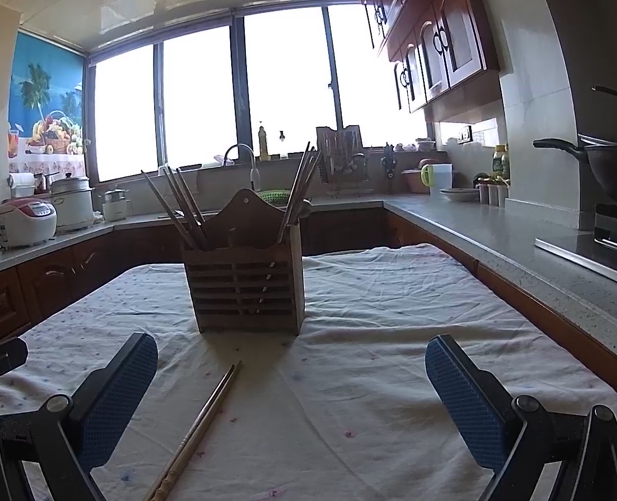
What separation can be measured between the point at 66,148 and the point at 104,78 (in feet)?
2.331

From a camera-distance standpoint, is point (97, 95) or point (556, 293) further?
point (97, 95)

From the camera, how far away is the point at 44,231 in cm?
106.9

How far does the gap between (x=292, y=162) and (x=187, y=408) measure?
1837 mm

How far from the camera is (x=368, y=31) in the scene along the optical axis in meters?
1.879

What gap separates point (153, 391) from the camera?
0.279 meters

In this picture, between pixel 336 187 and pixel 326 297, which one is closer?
pixel 326 297

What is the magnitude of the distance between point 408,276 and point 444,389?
19.43 inches

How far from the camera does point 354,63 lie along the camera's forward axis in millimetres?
1987

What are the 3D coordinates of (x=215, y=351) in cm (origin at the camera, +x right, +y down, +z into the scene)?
(-11.0, 12.1, 36.3)

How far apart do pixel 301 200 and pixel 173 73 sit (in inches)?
90.39

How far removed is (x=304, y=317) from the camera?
44.6 centimetres

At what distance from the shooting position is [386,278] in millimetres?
570

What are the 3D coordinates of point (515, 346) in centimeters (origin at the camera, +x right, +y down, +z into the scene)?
(23.3, 10.9, 29.7)

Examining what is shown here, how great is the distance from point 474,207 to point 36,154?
2.472 meters

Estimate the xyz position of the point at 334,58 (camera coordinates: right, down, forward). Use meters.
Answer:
(0.197, -1.343, 1.975)

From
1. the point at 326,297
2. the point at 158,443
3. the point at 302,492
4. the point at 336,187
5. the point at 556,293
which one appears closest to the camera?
the point at 302,492

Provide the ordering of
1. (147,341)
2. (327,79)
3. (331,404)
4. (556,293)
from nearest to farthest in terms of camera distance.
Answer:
(147,341) < (331,404) < (556,293) < (327,79)

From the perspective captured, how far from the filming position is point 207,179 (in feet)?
6.506

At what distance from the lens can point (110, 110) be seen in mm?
2070

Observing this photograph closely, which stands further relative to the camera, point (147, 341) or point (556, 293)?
point (556, 293)

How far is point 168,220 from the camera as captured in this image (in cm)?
150.5

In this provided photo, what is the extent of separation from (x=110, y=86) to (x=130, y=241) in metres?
1.535
